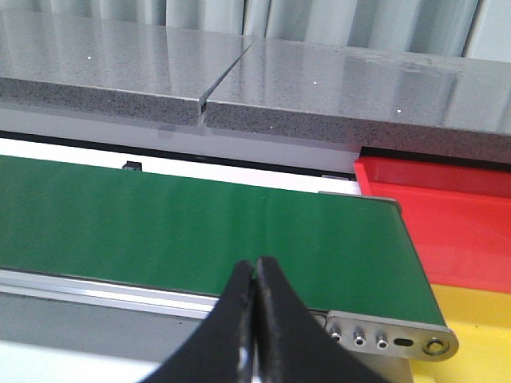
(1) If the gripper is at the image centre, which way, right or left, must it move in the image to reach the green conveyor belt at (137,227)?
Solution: Left
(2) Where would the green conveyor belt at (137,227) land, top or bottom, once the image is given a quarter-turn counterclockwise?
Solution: Bottom
